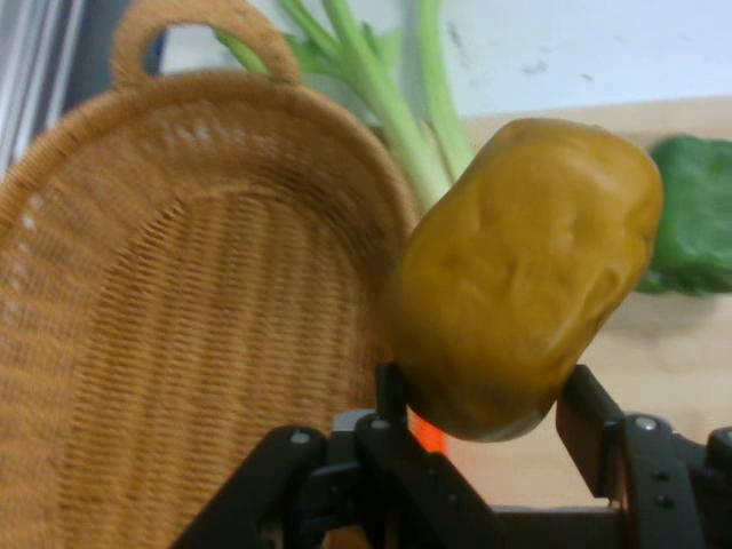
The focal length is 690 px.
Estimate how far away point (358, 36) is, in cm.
42.7
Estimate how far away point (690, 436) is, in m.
0.369
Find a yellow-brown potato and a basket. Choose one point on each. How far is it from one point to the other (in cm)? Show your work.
Yellow-brown potato: at (519, 263), depth ≈ 14.4 cm
Basket: at (207, 225), depth ≈ 45.2 cm
Gap across the image ≈ 13.9 cm
Depth gap = 45.2 - 14.4 = 30.8 cm
Distance = √(gap across the image² + depth gap²) = √(13.9² + 30.8²) = 33.8 cm
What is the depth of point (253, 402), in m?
0.411
